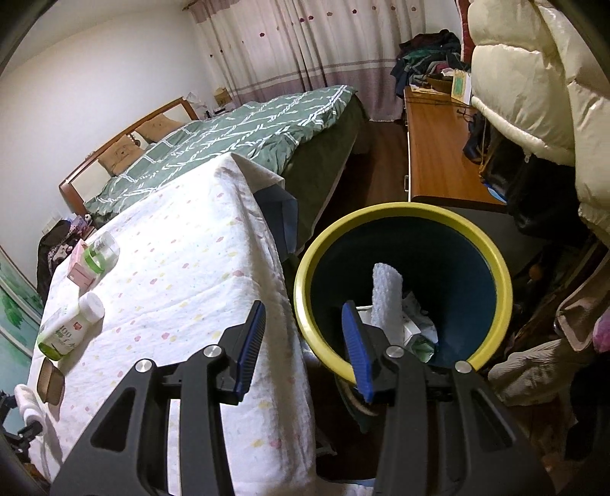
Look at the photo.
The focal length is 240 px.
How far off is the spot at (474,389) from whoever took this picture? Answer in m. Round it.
approximately 0.05 metres
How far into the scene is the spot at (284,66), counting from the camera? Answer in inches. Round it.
approximately 89 inches
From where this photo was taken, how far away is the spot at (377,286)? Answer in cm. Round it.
approximately 28 centimetres
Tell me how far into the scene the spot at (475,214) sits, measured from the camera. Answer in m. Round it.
approximately 0.44 metres
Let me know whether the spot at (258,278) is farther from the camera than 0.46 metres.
no
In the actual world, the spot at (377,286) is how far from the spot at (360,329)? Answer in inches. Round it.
approximately 8 inches
